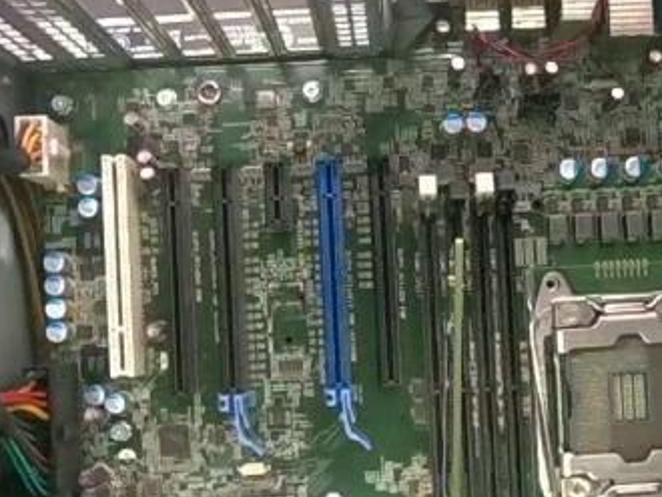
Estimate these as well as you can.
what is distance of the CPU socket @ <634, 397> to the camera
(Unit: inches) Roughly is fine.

around 12 inches

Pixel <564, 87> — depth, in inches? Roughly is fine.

around 13 inches

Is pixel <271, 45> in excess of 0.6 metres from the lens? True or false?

false

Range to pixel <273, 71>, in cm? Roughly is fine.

around 33 centimetres

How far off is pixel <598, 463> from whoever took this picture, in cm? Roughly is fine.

around 30 centimetres

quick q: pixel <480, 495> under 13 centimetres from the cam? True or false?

false

